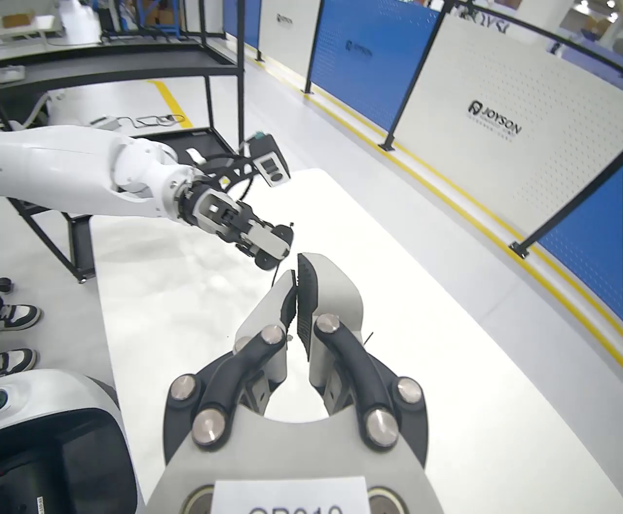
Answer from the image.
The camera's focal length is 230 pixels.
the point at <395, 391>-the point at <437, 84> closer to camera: the point at <395, 391>
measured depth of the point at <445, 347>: 42.0 centimetres
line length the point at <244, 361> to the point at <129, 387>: 31.9 centimetres
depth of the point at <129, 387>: 27.2 centimetres
